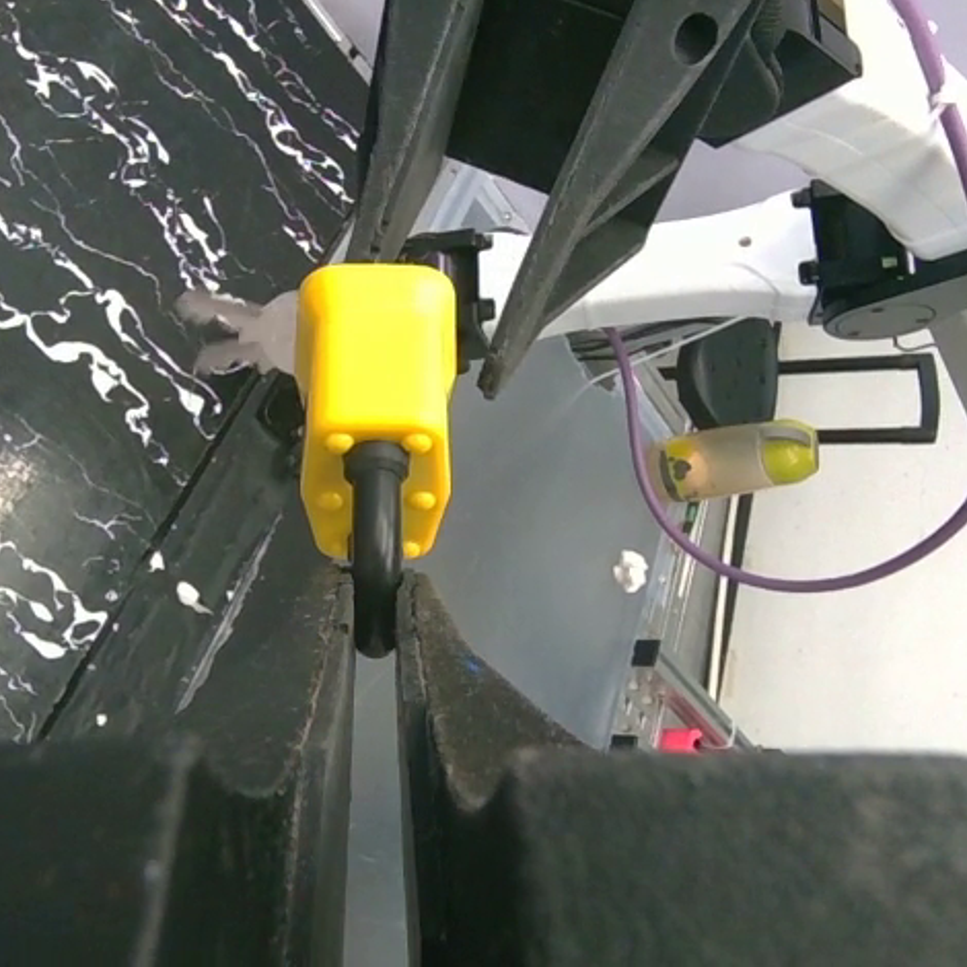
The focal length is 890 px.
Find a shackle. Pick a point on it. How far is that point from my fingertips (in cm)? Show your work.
Where the fingertips would meet: at (372, 588), depth ~ 14.9 cm
Shackle: at (373, 546), depth ~ 13.9 cm
Ahead = object depth - fingertip depth = 13.9 - 14.9 = -1.0 cm
Right of the fingertips ~ 0.0 cm
Down from the fingertips ~ -0.8 cm
Straight-line distance = sqrt(ahead**2 + right**2 + down**2) = sqrt((-1.0)**2 + 0.0**2 + (-0.8)**2) = 1.3 cm
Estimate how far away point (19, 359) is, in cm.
49.6
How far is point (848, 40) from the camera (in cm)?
31.6
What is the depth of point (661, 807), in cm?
3.2
